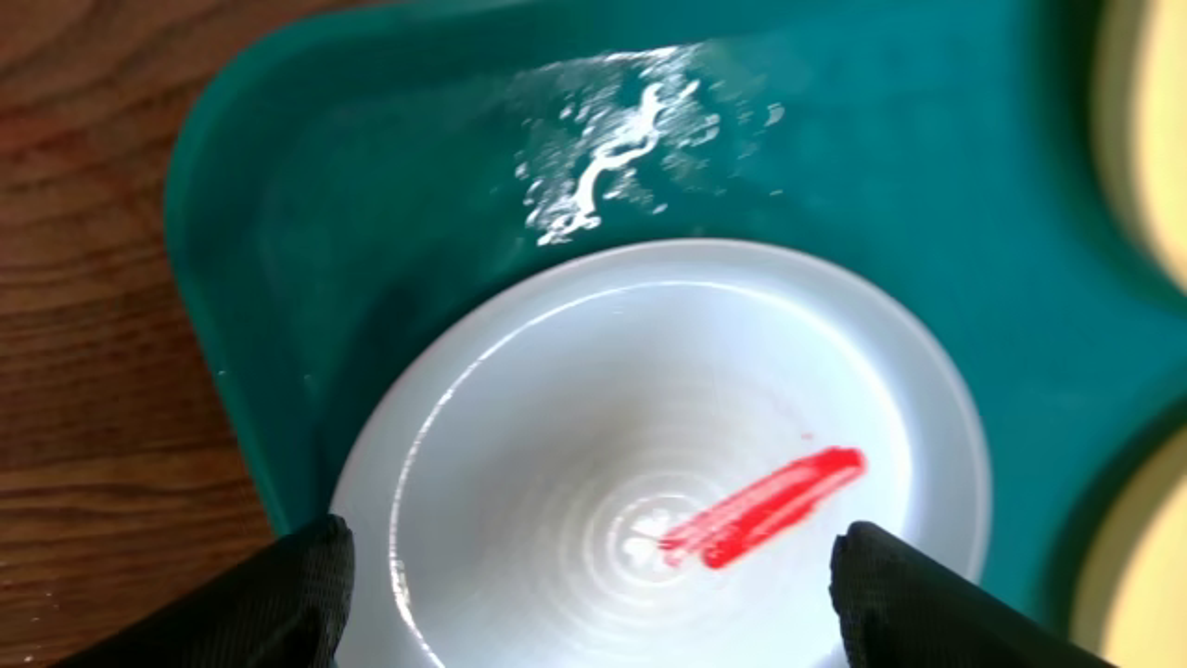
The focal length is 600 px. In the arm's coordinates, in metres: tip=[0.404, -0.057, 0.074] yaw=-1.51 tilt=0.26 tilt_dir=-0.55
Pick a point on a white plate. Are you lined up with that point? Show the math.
White plate: at (674, 364)
Spot straight below the gripper: (552, 397)
Offset right in the image: about 0.034 m
Offset up in the image: about 0.008 m
Image right, in the arm's axes = (cos(yaw), sin(yaw)) = (cos(-1.51), sin(-1.51)) = (0.061, -0.998)
Image up, in the arm's axes = (-sin(yaw), cos(yaw)) = (0.998, 0.061)
Move = offset right * image right + offset up * image up = 0.034 * (0.061, -0.998) + 0.008 * (0.998, 0.061) = (0.010, -0.033) m
Goal = tip + move = (0.404, -0.057) + (0.010, -0.033) = (0.414, -0.090) m
Length of the move = sqrt(0.010^2 + (-0.033)^2) = 0.034 m
Lined up (within 0.02 m)? 0.034 >= 0.02, so no
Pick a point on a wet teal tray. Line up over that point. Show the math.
Wet teal tray: at (872, 145)
Spot straight below the gripper: (552, 397)
Offset right in the image: about 0.089 m
Offset up in the image: about 0.068 m
Image right, in the arm's axes = (cos(yaw), sin(yaw)) = (cos(-1.51), sin(-1.51)) = (0.061, -0.998)
Image up, in the arm's axes = (-sin(yaw), cos(yaw)) = (0.998, 0.061)
Move = offset right * image right + offset up * image up = 0.089 * (0.061, -0.998) + 0.068 * (0.998, 0.061) = (0.073, -0.085) m
Goal = tip + move = (0.404, -0.057) + (0.073, -0.085) = (0.477, -0.142) m
Length of the move = sqrt(0.073^2 + (-0.085)^2) = 0.112 m
Lined up before moving (within 0.02 m)? 0.112 >= 0.02, so no
